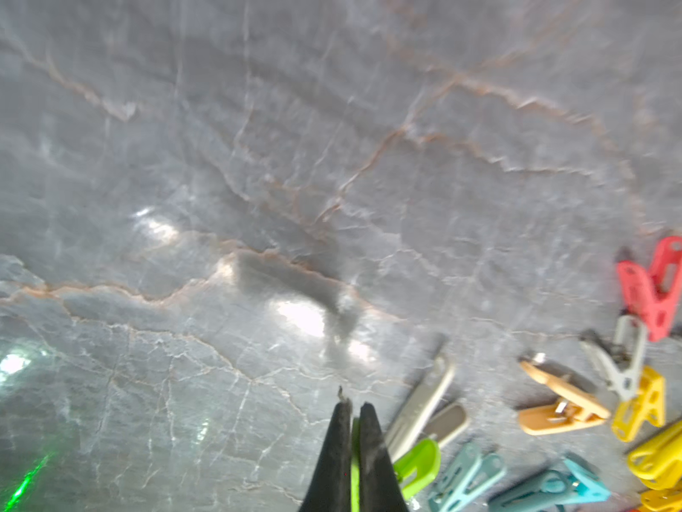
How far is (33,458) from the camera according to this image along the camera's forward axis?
0.120 m

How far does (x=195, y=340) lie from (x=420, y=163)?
0.346 ft

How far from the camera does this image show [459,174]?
10.6cm

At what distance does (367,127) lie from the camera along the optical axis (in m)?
0.094

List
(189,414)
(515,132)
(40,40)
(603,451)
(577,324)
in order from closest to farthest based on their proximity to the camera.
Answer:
(40,40) → (515,132) → (189,414) → (577,324) → (603,451)

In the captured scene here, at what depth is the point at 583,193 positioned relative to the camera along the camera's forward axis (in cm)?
11.9

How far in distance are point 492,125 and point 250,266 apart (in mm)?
100

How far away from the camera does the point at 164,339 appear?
110mm

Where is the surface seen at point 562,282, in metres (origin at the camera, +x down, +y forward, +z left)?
(0.012, 0.136, -0.109)

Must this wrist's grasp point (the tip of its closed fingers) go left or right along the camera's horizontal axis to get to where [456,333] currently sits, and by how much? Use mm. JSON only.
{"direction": "right", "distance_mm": 52}

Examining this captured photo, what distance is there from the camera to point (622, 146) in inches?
4.48

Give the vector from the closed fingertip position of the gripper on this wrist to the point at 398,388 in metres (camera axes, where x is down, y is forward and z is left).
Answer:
(0.012, 0.047, -0.025)

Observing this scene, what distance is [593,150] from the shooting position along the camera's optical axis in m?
0.112

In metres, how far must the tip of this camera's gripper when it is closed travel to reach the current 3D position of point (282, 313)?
0.044

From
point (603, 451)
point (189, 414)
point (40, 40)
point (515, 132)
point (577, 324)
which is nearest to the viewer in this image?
point (40, 40)

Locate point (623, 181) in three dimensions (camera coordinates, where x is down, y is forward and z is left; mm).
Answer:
(-31, 120, -124)

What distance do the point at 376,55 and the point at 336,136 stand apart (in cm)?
2.5

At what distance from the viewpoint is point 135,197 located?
0.091m

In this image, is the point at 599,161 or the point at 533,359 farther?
the point at 533,359

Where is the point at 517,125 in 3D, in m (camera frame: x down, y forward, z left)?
(-0.045, 0.103, -0.066)

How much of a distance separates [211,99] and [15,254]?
7.5cm

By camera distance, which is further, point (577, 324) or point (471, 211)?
point (577, 324)

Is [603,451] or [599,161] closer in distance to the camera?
[599,161]

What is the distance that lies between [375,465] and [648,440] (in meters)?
0.291

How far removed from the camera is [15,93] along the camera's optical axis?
7.7cm

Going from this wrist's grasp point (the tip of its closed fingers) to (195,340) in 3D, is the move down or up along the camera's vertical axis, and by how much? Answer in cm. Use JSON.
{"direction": "up", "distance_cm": 1.9}

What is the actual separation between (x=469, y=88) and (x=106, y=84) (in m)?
0.109
